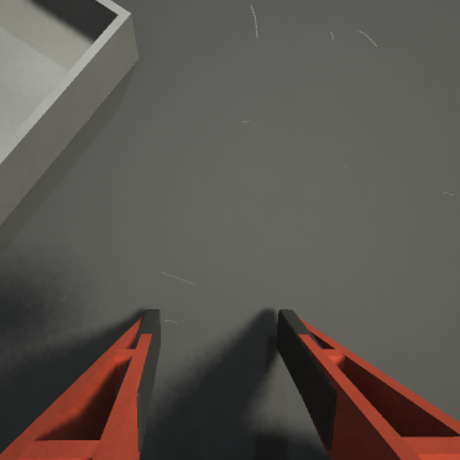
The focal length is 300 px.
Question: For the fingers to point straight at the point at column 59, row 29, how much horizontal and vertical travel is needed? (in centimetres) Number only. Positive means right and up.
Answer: [-6.2, 11.0]

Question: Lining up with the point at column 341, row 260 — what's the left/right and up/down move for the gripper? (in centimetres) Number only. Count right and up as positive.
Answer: [4.9, 2.0]

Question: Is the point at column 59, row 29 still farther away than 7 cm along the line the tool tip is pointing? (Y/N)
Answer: N.

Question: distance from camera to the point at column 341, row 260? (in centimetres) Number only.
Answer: 11.5

